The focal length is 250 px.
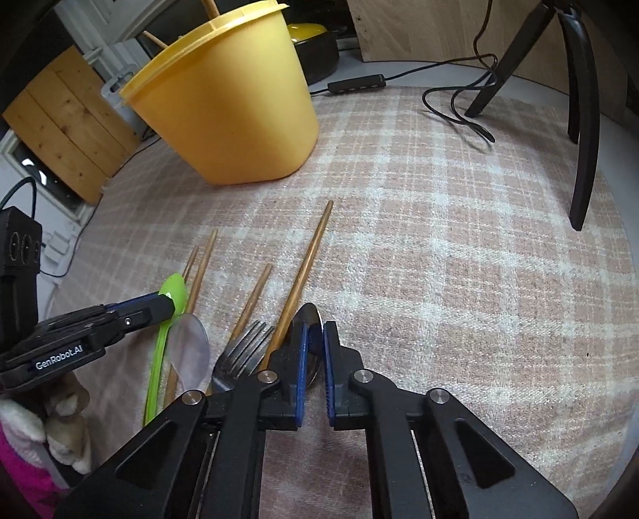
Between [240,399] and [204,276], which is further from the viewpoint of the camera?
[204,276]

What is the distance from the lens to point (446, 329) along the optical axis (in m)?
0.111

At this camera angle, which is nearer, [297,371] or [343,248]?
[297,371]

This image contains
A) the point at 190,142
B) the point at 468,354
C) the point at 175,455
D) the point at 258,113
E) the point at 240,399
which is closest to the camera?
the point at 175,455

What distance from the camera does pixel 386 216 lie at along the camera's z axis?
0.153 meters

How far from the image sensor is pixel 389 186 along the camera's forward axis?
6.40 inches

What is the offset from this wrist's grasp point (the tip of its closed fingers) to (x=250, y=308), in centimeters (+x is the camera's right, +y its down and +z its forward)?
(-4.2, -0.9, 2.3)

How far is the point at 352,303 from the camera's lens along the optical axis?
0.441ft

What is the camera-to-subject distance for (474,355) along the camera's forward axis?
100 mm

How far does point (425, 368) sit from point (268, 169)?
180 mm

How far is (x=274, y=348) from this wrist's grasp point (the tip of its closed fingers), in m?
0.026

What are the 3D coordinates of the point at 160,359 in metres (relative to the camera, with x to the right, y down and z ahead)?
(-0.119, 0.072, 0.152)

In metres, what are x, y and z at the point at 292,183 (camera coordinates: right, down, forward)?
(-0.019, -0.068, 0.194)

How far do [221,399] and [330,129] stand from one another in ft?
0.772

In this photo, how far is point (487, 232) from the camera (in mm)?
125

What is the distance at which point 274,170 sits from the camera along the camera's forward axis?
0.189m

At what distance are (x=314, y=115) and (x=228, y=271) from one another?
0.515 ft

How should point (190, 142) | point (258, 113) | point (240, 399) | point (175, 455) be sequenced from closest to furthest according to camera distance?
point (175, 455) → point (240, 399) → point (258, 113) → point (190, 142)

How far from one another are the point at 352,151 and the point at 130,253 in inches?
10.84

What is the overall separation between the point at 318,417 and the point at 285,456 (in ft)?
0.104

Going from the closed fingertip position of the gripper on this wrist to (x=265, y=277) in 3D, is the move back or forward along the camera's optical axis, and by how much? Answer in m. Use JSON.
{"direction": "forward", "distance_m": 0.030}

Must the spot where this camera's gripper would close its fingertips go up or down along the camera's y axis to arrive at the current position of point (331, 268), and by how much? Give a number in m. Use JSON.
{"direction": "up", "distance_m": 0.034}

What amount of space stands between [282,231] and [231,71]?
11.6 cm

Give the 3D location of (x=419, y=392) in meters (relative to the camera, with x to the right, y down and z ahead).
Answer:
(0.051, 0.063, 0.102)

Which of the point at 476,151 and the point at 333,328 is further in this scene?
the point at 476,151

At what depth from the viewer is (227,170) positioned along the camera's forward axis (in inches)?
7.69

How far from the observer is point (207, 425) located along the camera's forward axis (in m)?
0.060
